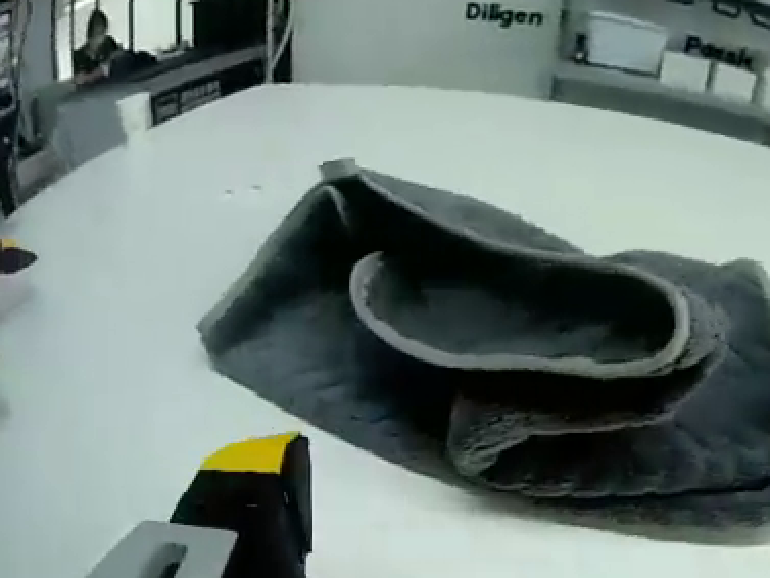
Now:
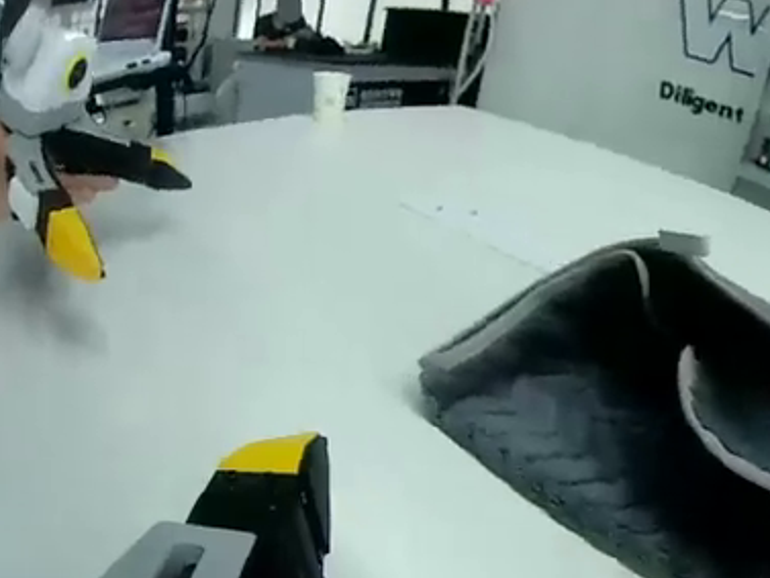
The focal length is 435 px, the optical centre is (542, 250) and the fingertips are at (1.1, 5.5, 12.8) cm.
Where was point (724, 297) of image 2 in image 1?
[395, 201]
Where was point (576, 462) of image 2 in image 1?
[317, 374]
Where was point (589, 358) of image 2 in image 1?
[328, 284]
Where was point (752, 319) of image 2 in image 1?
[418, 214]
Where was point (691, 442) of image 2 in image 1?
[370, 333]
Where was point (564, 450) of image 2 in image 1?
[309, 366]
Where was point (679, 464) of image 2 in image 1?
[385, 356]
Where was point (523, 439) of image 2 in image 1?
[280, 365]
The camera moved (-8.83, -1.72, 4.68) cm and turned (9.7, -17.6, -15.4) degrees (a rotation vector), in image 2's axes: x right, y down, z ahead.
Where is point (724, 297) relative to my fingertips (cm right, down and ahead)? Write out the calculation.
Match in image 1: (395, 201)
Lens distortion: too large to triangulate
Depth by eye ≈ 18.0 cm
Right of the camera ≈ 8.1 cm
Down from the camera ≈ 2.1 cm
Offset = (right, down, depth) - fingertips = (8.1, 2.1, 18.0) - (1.1, 5.5, 12.8) = (7.0, -3.4, 5.2) cm
Would closing now pinch that exact spot? no
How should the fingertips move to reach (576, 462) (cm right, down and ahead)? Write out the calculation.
Match in image 1: (317, 374)
Lens distortion: too large to triangulate
Depth by eye ≈ 17.5 cm
Right of the camera ≈ 1.5 cm
Down from the camera ≈ 9.4 cm
Offset = (right, down, depth) - fingertips = (1.5, 9.4, 17.5) - (1.1, 5.5, 12.8) = (0.4, 3.9, 4.7) cm
Would closing now pinch that exact spot? no
